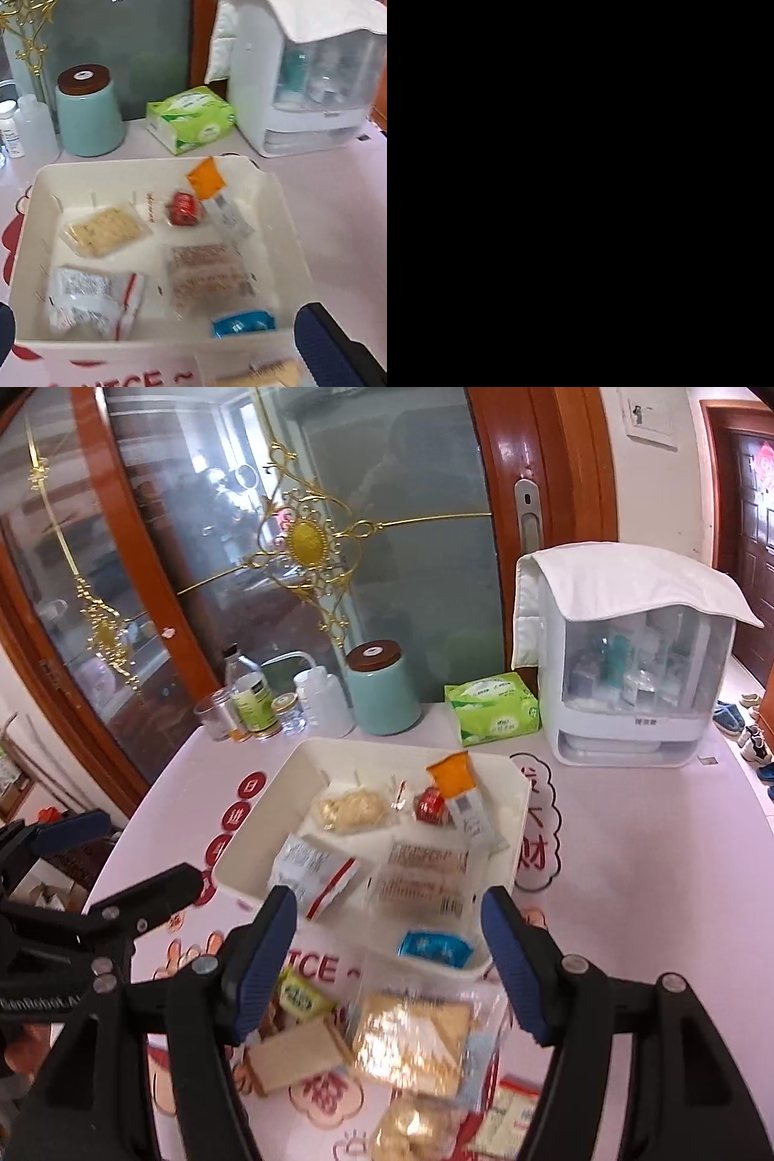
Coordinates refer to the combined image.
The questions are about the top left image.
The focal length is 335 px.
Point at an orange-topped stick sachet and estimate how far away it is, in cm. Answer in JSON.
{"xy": [214, 194], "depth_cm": 42.0}
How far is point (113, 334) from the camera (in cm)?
35.0
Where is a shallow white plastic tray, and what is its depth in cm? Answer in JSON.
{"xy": [30, 233], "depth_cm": 38.4}
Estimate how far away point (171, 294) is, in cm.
37.6
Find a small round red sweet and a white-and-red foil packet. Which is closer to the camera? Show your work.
Small round red sweet: at (183, 207), depth ≈ 44.6 cm
White-and-red foil packet: at (93, 298), depth ≈ 35.1 cm
Comparison: 35.1 < 44.6
Answer: white-and-red foil packet
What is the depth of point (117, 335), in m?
0.35
